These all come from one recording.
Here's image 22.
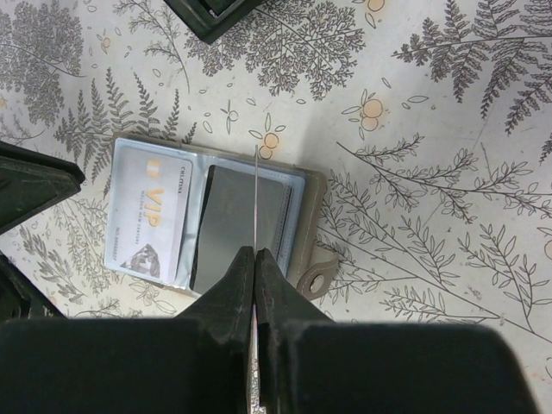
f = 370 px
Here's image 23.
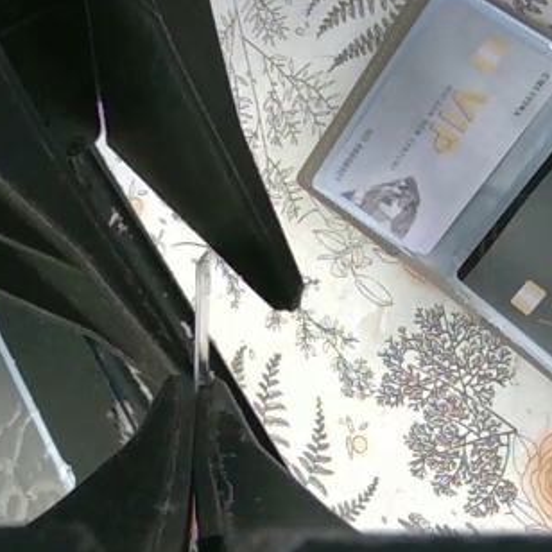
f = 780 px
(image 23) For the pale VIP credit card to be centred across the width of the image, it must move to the left.
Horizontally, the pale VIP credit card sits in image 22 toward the left.
